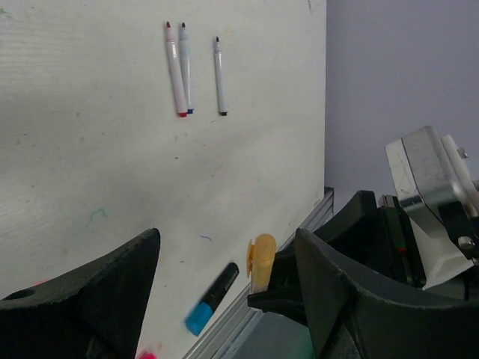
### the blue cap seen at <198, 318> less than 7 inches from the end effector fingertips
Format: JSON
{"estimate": false}

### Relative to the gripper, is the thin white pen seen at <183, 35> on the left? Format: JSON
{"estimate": true}

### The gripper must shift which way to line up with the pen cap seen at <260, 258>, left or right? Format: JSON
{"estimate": "right"}

